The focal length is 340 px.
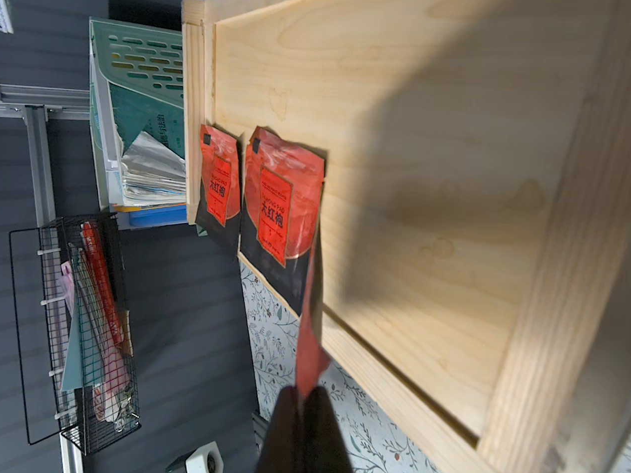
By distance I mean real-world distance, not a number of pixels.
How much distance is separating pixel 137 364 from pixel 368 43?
79.0 cm

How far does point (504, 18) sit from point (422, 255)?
71 millimetres

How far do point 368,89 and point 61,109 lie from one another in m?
0.76

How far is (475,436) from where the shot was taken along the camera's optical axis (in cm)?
11.8

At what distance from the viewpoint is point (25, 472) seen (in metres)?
0.61

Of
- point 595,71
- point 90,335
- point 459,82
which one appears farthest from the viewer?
point 90,335

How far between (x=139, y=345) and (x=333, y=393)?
436 mm

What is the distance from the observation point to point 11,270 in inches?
24.00

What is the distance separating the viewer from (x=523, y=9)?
86mm

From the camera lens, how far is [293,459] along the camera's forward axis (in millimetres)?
68

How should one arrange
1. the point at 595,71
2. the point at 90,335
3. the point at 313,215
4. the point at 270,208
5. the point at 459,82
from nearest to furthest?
the point at 595,71
the point at 459,82
the point at 313,215
the point at 270,208
the point at 90,335

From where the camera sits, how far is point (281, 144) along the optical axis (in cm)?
18.9

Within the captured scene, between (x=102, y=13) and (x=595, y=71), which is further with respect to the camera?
(x=102, y=13)

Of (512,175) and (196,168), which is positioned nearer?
(512,175)

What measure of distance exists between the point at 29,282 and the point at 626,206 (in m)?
0.82

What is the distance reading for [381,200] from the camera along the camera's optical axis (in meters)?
0.14

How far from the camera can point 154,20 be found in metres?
0.50

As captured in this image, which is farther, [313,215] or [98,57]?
[98,57]

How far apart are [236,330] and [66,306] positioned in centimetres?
36.2

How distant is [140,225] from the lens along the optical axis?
2.127 feet

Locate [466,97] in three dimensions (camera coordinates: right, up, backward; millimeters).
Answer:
(46, 40, -102)

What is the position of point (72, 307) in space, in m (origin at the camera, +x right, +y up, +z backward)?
(-0.384, -0.102, -0.527)

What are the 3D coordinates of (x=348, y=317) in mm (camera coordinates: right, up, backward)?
(15, -35, -163)
